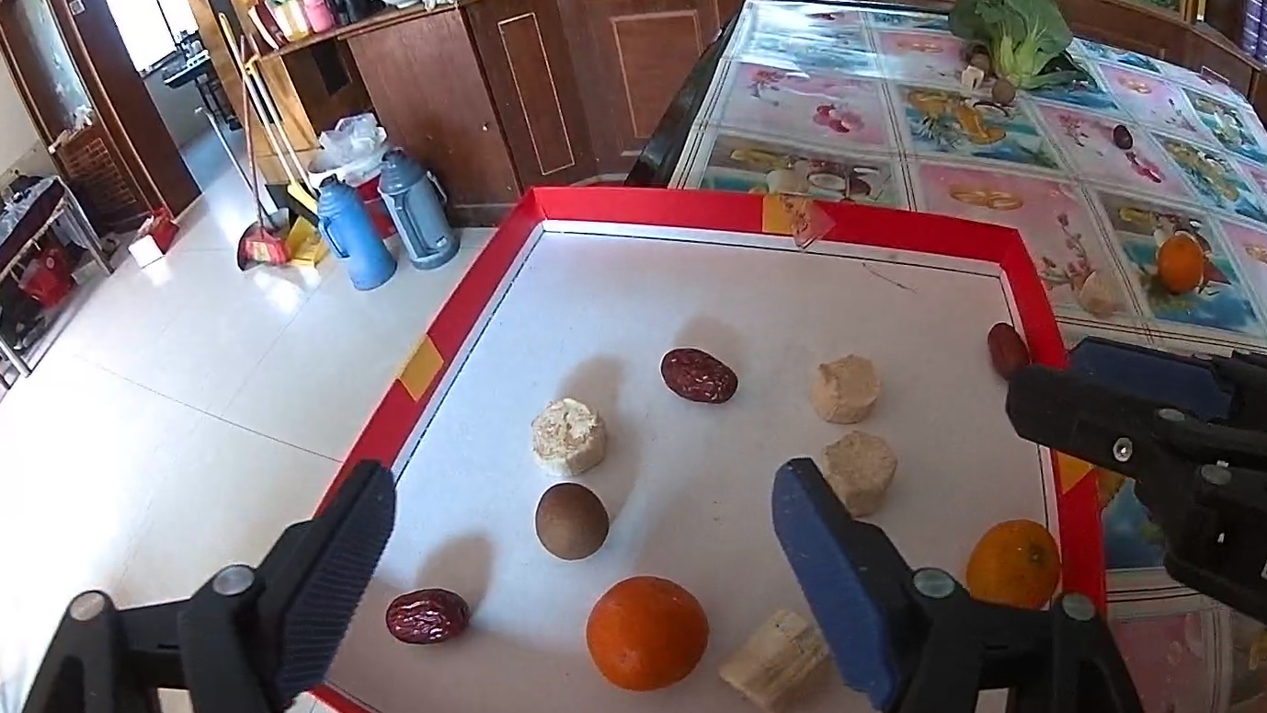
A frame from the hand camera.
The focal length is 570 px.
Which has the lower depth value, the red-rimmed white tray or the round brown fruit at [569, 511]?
the round brown fruit
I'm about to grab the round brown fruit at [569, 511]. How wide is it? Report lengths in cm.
2.2 centimetres
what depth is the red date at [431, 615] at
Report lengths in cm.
15.2 centimetres
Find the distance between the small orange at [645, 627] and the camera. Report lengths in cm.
12.5 centimetres
